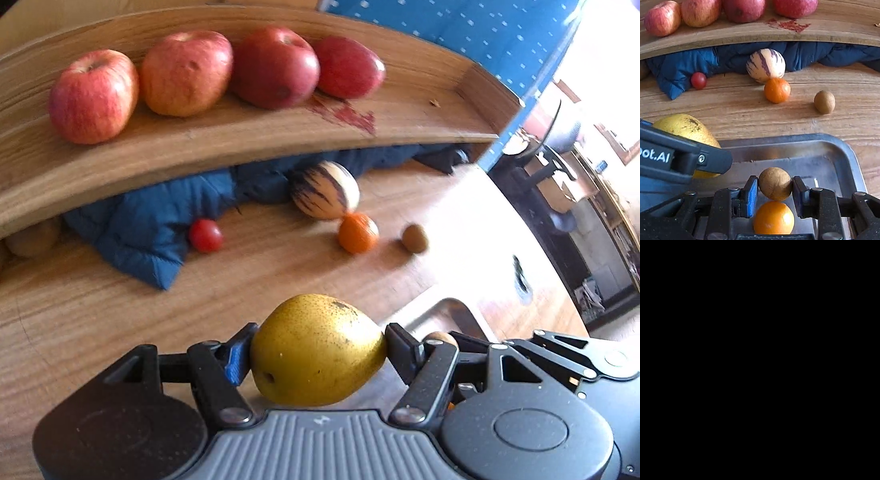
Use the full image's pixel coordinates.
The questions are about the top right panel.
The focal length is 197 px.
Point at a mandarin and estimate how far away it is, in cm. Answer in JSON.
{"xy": [777, 90], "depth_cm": 23.3}
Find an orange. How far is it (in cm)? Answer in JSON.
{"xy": [773, 218], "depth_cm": 14.0}
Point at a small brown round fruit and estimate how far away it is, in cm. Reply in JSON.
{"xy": [775, 184], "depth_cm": 13.4}
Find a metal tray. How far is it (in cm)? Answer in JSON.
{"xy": [835, 153], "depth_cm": 19.6}
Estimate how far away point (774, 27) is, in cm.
24.7
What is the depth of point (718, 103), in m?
0.251
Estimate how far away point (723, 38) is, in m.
0.235
